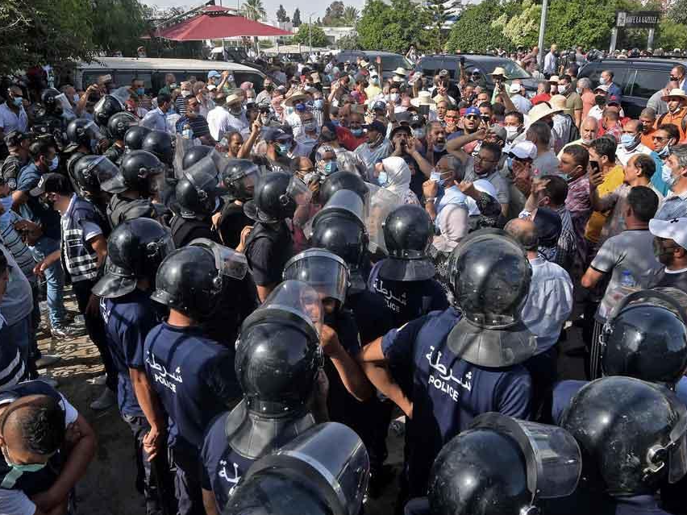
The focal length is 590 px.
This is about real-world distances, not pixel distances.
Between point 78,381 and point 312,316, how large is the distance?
11.2 ft

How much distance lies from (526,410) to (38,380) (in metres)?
2.14

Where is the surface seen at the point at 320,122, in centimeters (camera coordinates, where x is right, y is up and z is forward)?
(-34, 200, 869)

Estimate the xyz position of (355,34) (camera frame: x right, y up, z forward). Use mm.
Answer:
(1140, 19984, 52432)

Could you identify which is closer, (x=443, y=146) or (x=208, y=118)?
(x=443, y=146)

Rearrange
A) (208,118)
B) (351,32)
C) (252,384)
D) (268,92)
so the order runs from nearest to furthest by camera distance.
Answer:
(252,384) < (208,118) < (268,92) < (351,32)

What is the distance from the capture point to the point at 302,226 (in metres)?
4.96

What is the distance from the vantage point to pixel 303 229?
4928 millimetres

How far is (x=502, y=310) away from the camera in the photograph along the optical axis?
7.80 feet

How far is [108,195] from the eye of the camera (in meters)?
5.12

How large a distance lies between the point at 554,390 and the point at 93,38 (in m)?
20.3

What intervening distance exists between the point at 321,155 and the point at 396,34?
31.3 metres

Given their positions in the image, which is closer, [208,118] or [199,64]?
[208,118]

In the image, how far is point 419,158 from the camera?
630 cm

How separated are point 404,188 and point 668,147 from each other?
3.03 meters

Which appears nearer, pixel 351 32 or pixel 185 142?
pixel 185 142

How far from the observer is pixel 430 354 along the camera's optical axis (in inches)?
99.1

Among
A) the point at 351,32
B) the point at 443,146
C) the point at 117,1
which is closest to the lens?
the point at 443,146

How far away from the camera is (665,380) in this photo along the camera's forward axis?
2324mm

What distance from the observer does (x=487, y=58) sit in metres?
16.7

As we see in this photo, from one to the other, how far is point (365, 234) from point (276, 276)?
0.67 meters

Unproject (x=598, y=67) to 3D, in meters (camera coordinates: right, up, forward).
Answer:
(5.80, 4.33, 13.14)

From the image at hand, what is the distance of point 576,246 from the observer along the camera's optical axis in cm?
493
